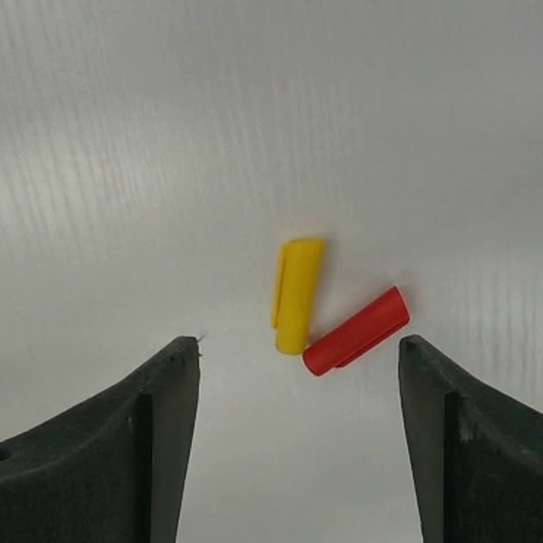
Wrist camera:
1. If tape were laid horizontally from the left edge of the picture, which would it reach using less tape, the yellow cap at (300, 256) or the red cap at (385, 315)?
the yellow cap
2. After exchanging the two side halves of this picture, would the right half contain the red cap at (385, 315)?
no
